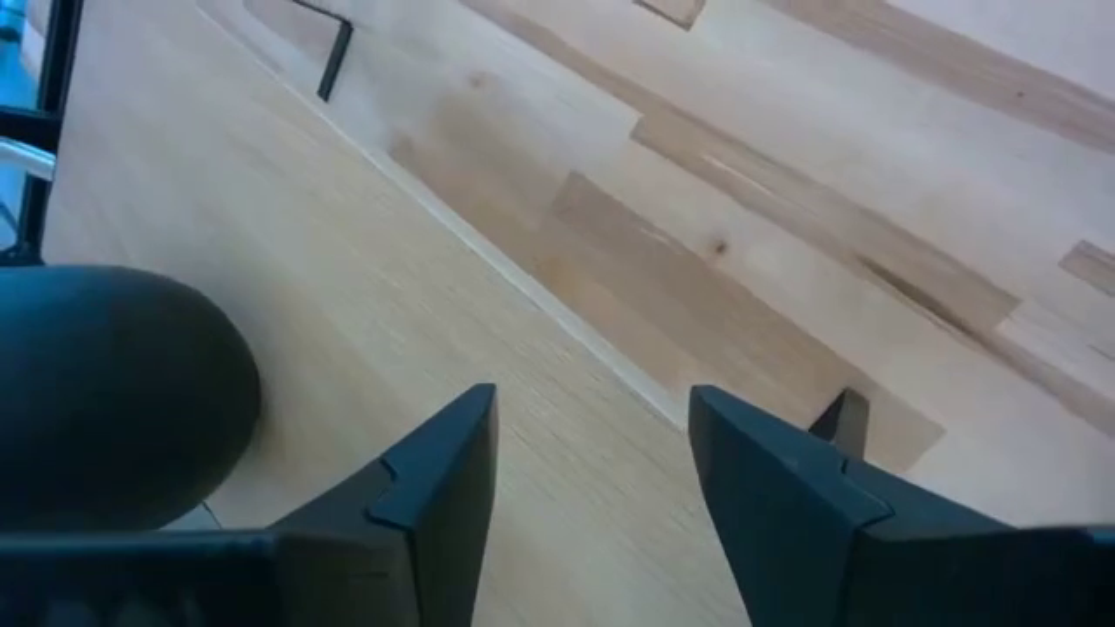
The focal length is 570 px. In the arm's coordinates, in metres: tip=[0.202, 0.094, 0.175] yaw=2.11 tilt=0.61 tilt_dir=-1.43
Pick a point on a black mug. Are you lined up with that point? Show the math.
Black mug: pixel (105, 401)
Spot straight below the gripper: (792, 308)
Offset right in the picture ≈ -0.160 m
Offset up in the picture ≈ -0.018 m
Picture right, in the arm's axes = (cos(yaw), sin(yaw)) = (cos(2.11), sin(2.11)) = (-0.513, 0.858)
Picture up, in the arm's axes = (-sin(yaw), cos(yaw)) = (-0.858, -0.513)
Move = offset right × picture right + offset up × picture up = -0.160 × (-0.513, 0.858) + (-0.018) × (-0.858, -0.513) = (0.098, -0.128) m
New position = tip + move = (0.202, 0.094) + (0.098, -0.128) = (0.300, -0.034) m
Distance to move = √(0.098² + (-0.128)²) = 0.161 m
Lined up (within 0.02 m)? 0.161 ≥ 0.02, so no
